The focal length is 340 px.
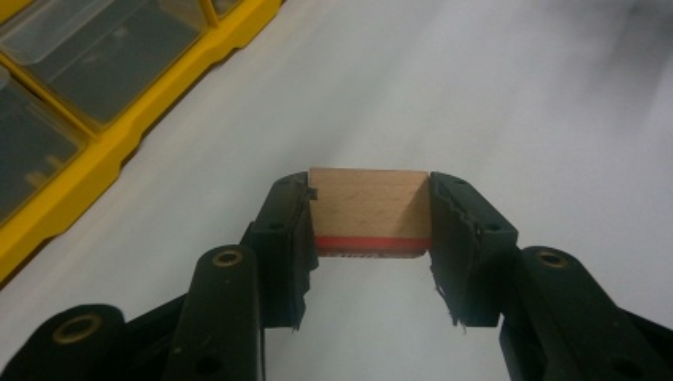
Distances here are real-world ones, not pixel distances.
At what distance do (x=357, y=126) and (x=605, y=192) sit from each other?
17.6 centimetres

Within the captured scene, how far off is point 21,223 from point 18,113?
67 millimetres

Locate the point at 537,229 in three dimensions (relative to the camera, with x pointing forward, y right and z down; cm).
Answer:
(22.2, 13.2, 2.6)

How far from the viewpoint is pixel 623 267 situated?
21.2cm

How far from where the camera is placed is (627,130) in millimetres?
252

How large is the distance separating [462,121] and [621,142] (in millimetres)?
115

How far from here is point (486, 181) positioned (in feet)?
0.774

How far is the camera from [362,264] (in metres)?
0.214

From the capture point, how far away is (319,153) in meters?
0.246

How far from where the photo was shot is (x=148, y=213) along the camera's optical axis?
22.8cm

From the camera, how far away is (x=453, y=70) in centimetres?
27.6

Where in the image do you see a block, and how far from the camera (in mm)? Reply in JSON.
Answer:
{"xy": [369, 208], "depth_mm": 102}

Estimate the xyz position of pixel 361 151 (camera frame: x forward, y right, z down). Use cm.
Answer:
(24.6, 1.9, -2.7)

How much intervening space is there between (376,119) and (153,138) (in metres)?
0.166

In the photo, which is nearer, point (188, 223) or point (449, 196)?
point (449, 196)

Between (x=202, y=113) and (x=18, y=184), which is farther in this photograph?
(x=202, y=113)

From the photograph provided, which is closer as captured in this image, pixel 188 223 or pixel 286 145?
pixel 188 223

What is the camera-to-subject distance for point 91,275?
8.33 inches
